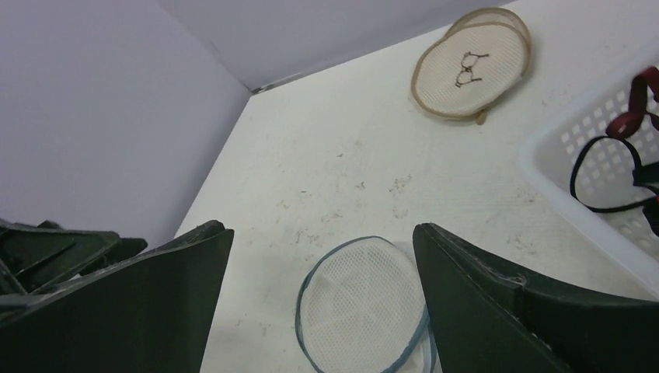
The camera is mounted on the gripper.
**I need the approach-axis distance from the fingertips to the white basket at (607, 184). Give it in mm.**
Estimated 109 mm.

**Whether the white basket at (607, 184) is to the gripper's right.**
Yes

